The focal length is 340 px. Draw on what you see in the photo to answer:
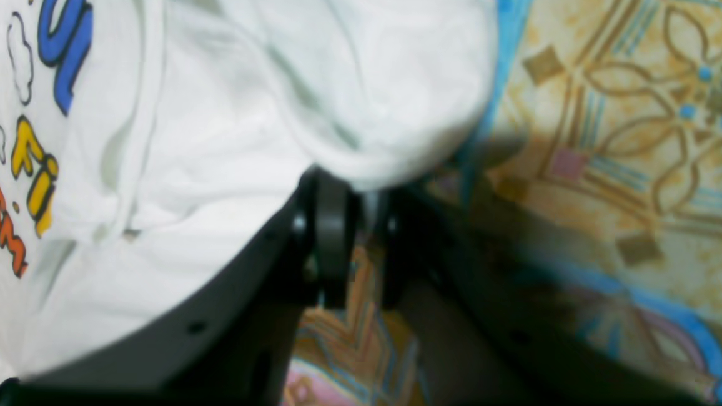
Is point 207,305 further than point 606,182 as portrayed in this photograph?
No

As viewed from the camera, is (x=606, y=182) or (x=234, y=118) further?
(x=234, y=118)

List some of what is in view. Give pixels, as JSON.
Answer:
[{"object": "T-shirt", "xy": [355, 94]}]

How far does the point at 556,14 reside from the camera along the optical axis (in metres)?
0.083

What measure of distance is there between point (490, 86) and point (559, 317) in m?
0.067

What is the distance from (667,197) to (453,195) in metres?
0.049

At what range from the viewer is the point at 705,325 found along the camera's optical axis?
3.18 inches

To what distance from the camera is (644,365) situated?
0.088 m

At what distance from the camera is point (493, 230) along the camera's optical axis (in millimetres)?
100

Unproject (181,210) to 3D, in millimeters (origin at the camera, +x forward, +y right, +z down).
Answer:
(152, -80, 3)

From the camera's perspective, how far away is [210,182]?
0.141 meters

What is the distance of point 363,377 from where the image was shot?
5.27 inches

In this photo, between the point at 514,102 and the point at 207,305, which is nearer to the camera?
the point at 207,305

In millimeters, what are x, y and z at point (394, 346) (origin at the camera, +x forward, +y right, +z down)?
(124, 12, 52)

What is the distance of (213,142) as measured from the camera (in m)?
0.137

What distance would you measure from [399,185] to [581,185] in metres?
0.047

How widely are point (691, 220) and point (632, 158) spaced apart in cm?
1.9

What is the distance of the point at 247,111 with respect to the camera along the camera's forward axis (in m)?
0.129
